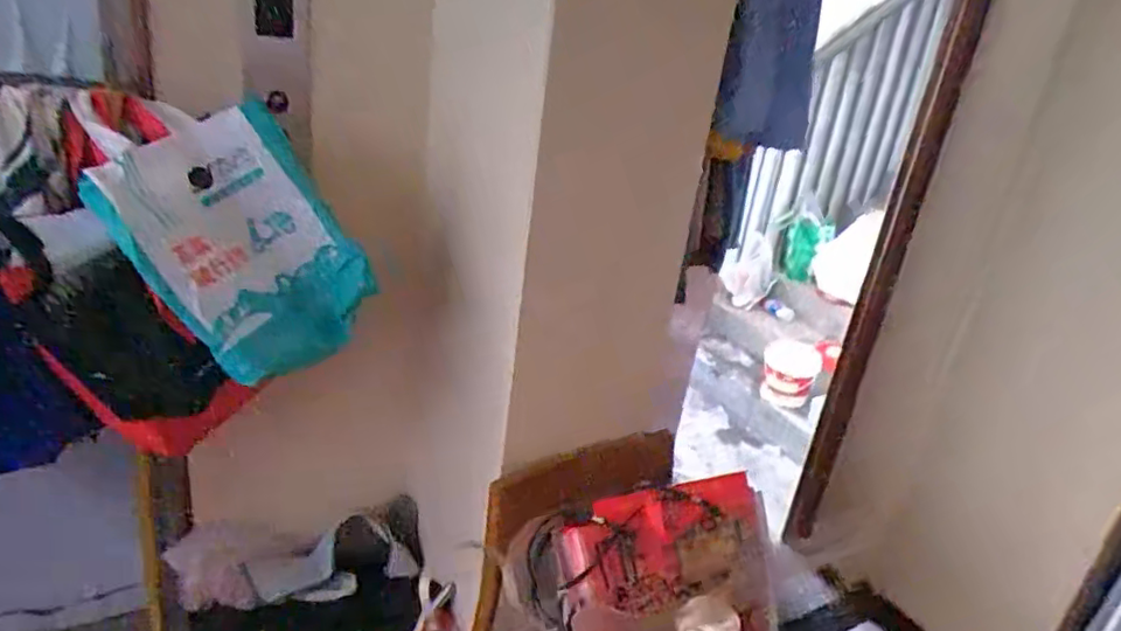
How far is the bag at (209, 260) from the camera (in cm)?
101.1
